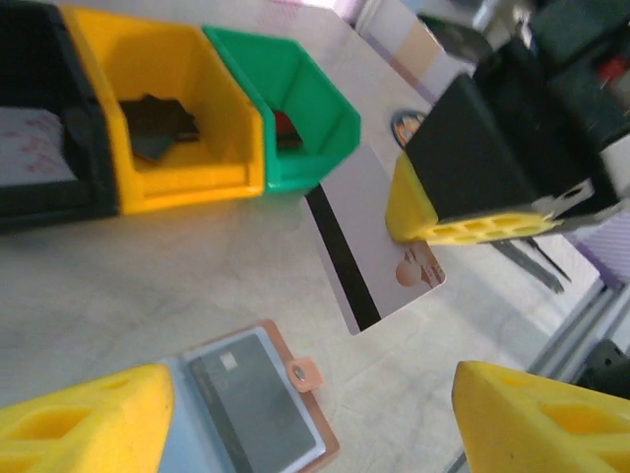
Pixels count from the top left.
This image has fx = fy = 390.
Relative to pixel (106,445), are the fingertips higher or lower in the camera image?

Higher.

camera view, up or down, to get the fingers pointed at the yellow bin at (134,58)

Up.

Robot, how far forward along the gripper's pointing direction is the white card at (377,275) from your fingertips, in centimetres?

About 8.6cm.

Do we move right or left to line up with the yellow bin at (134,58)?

Left.

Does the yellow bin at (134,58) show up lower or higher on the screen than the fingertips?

Higher.

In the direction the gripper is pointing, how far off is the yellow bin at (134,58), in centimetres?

About 32.8cm.

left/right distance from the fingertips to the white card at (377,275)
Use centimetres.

Right 3.1cm.

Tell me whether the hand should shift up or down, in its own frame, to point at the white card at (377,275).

Down.

